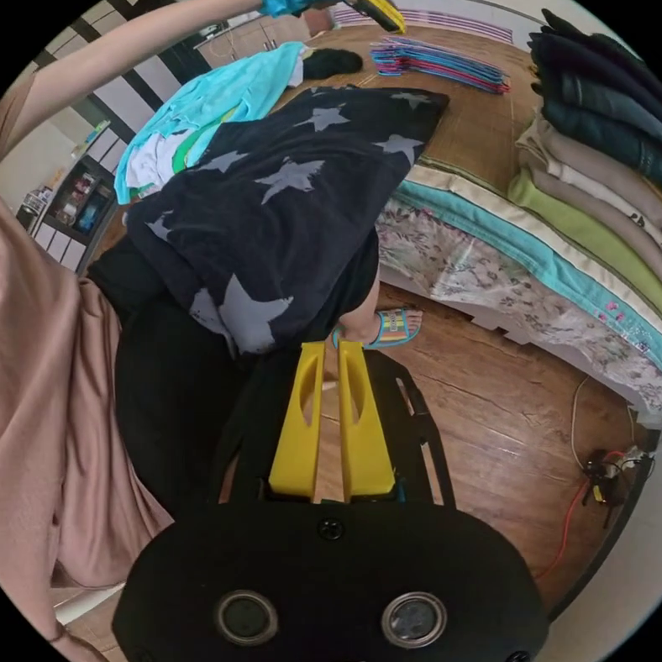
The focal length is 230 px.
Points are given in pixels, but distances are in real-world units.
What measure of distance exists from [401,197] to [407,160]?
75 mm

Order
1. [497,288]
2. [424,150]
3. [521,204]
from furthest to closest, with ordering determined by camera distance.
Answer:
[497,288] → [424,150] → [521,204]

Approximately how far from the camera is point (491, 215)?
0.919ft

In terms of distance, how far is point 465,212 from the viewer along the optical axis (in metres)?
0.30

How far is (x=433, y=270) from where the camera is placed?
18.91 inches

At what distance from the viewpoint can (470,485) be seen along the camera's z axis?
65.8cm

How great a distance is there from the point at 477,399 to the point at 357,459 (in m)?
0.87

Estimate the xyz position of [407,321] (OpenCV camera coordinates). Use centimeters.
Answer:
(27.2, -3.7, 81.6)

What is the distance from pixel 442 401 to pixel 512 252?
60.6 centimetres

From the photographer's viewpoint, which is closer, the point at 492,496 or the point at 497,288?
the point at 497,288

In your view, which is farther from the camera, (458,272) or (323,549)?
(458,272)

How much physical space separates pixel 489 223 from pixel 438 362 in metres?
0.59

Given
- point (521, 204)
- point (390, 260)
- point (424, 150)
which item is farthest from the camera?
point (390, 260)

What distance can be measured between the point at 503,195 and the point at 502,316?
457 millimetres

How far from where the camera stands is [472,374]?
75.6 cm

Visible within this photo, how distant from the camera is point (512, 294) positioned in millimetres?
407

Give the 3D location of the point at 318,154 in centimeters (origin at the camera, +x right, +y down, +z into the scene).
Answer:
(-1.8, -25.9, 29.4)

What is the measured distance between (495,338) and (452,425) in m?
0.36

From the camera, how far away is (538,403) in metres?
0.66

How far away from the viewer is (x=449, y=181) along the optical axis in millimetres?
291

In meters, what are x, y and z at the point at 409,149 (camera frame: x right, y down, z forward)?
(0.115, -0.269, 0.280)

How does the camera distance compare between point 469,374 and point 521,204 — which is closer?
point 521,204

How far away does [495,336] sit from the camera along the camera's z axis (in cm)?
76.4
